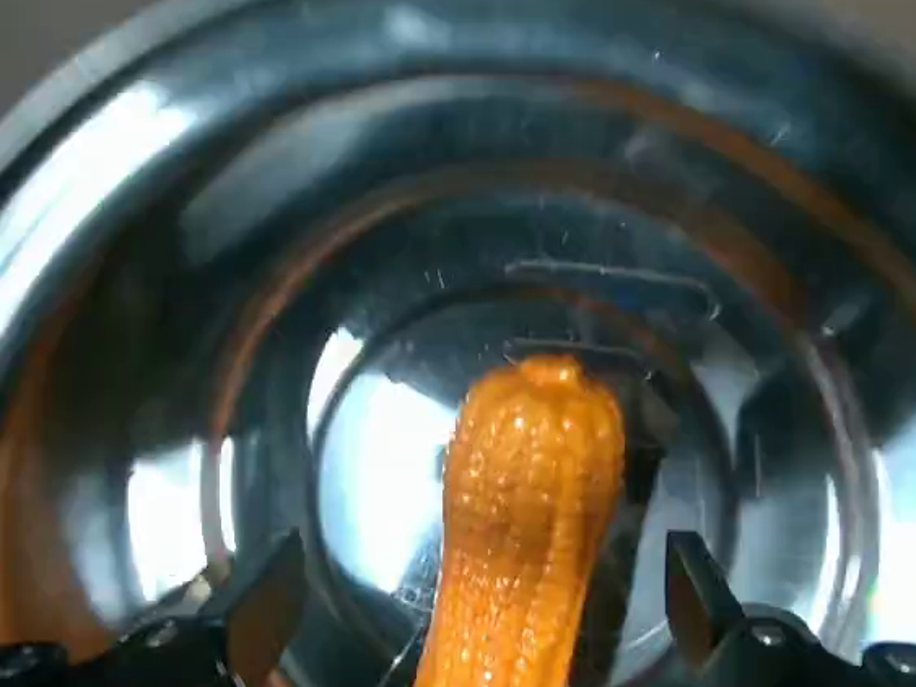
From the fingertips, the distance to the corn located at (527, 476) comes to 0.7 inches.
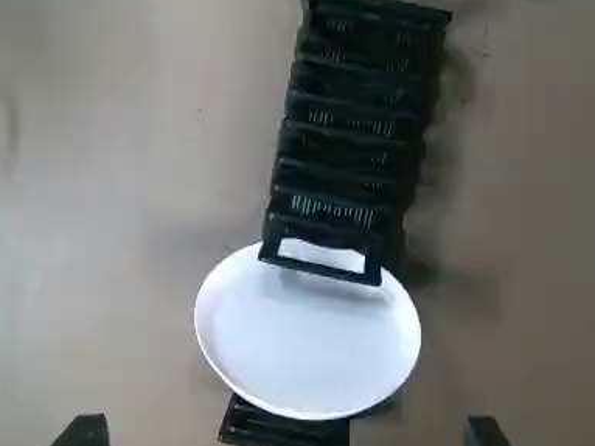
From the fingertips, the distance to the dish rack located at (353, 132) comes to 15.0 inches.
